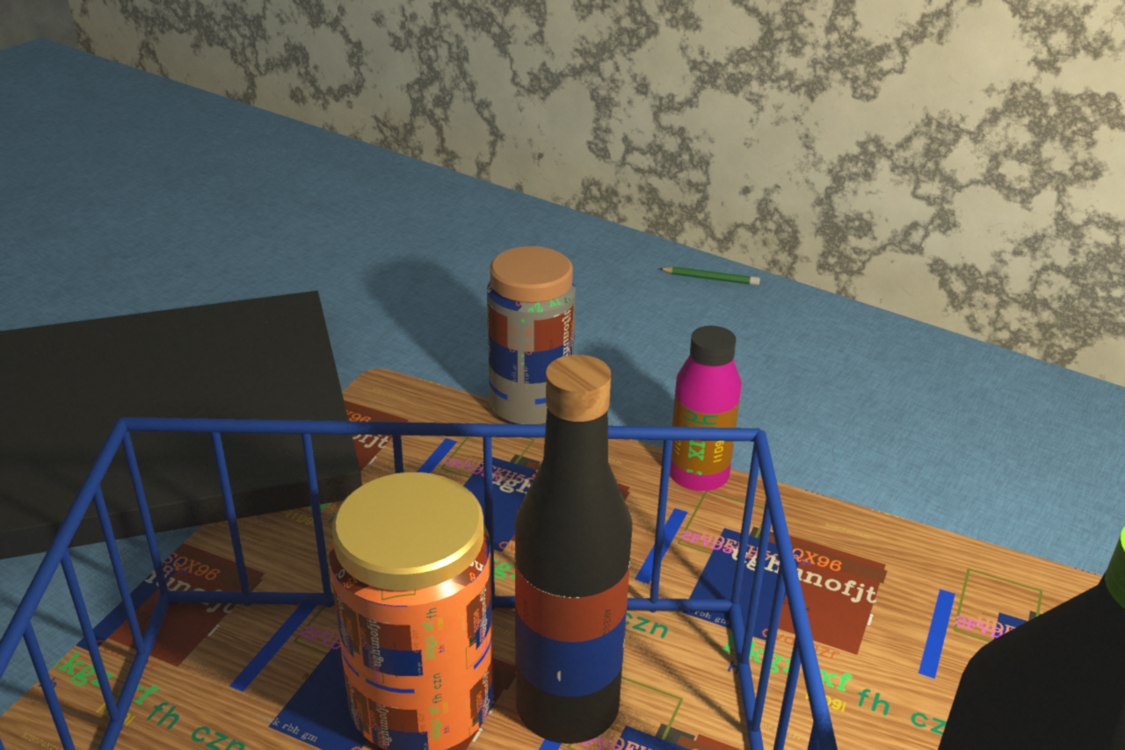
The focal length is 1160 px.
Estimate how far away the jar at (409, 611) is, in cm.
59.1
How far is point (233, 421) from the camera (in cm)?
64.3
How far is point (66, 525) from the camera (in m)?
0.572
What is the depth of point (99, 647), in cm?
69.5
